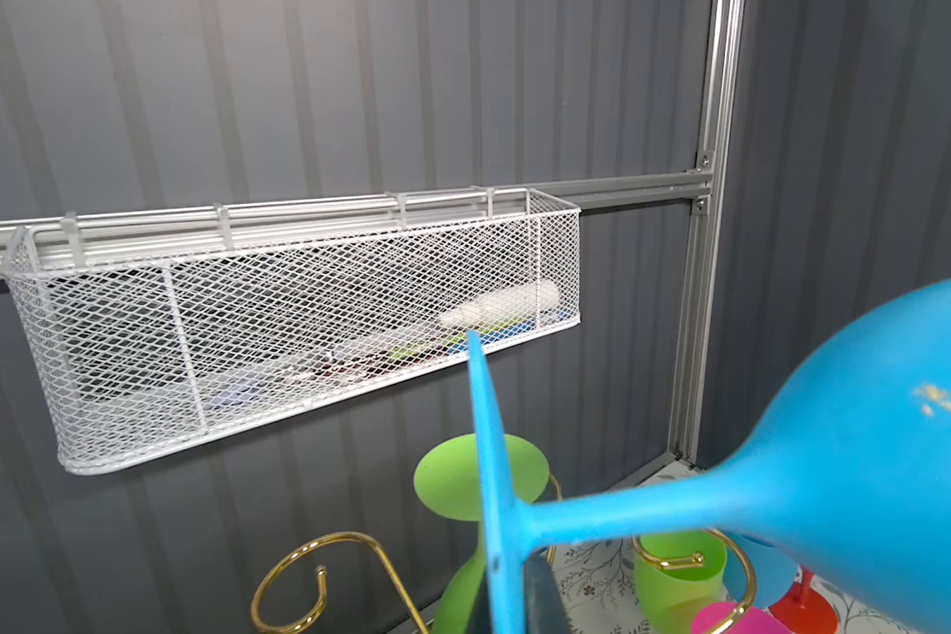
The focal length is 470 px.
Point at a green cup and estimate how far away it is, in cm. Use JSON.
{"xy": [675, 594], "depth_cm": 41.8}
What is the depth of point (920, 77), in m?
0.54
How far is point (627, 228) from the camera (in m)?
0.68
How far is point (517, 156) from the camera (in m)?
0.53
